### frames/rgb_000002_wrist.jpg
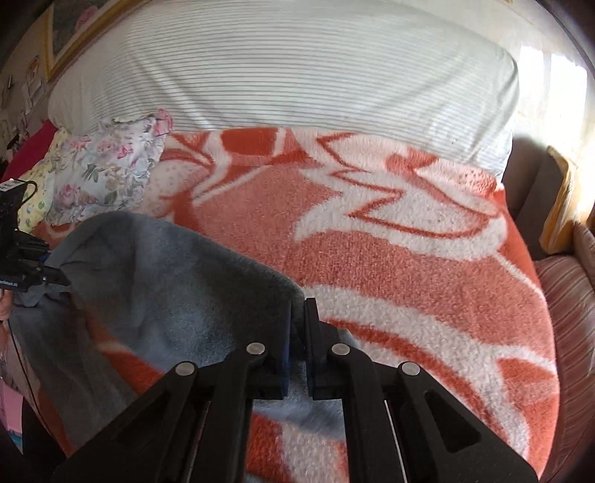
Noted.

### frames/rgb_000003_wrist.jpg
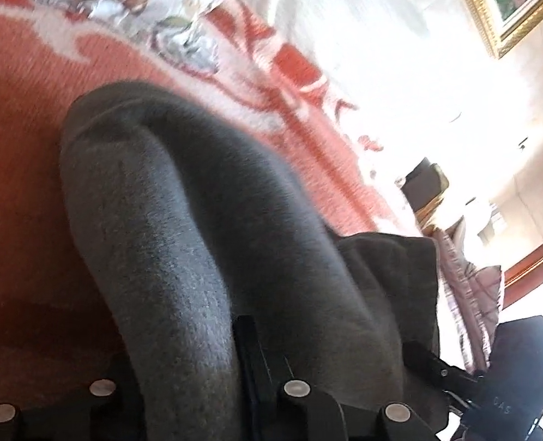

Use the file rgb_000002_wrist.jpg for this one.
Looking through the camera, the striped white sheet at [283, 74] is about 341 mm away.
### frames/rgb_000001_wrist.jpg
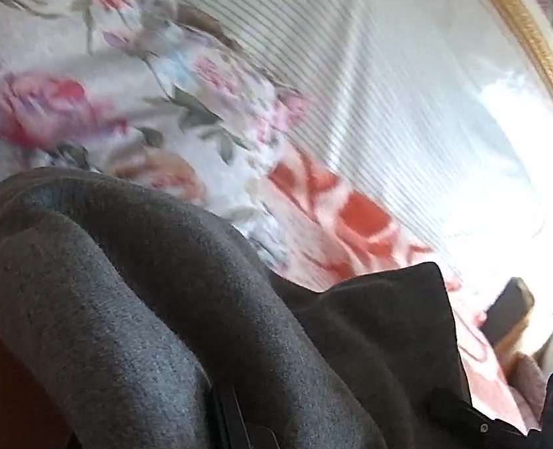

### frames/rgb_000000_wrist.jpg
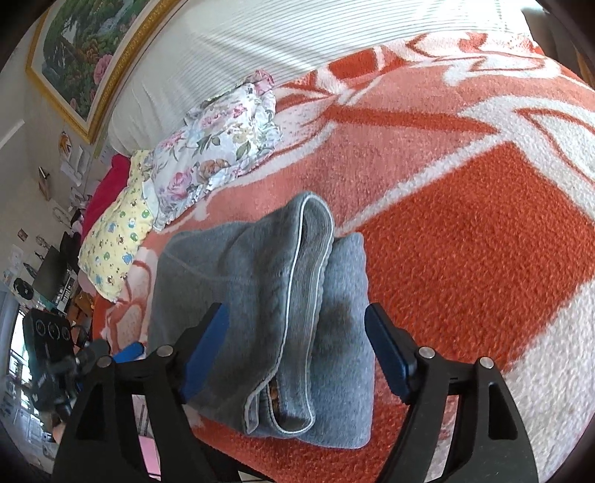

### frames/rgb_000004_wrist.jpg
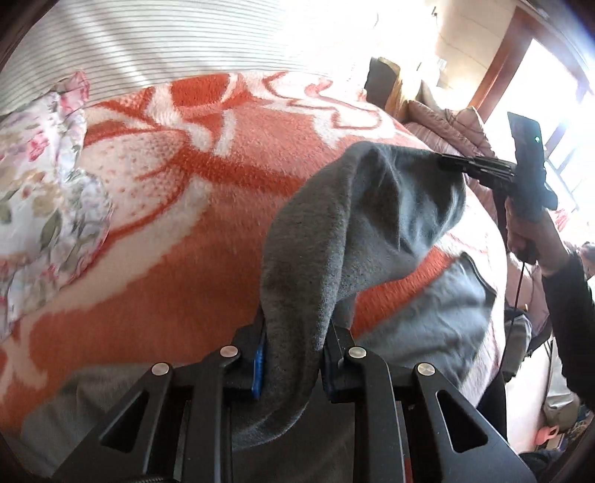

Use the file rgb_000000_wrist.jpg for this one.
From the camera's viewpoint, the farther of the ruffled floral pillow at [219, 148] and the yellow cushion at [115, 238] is the yellow cushion.
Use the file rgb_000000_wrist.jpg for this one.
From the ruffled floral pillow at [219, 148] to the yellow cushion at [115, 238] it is 423 mm.
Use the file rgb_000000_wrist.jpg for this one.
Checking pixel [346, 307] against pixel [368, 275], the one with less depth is pixel [346, 307].
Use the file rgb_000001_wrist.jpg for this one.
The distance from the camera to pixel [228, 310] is 135 mm.
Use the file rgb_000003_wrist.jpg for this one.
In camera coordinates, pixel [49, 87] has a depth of 185 mm.
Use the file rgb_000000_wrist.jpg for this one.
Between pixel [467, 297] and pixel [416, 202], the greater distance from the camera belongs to pixel [416, 202].
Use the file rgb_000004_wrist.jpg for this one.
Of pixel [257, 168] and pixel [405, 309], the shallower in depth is pixel [405, 309].
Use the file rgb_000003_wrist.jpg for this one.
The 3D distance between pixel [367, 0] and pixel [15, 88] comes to 649 mm.
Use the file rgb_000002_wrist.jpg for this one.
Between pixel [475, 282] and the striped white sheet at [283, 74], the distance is 462 mm.
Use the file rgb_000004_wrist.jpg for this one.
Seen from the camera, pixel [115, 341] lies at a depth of 147 mm.
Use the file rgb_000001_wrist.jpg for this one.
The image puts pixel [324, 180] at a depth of 615 mm.
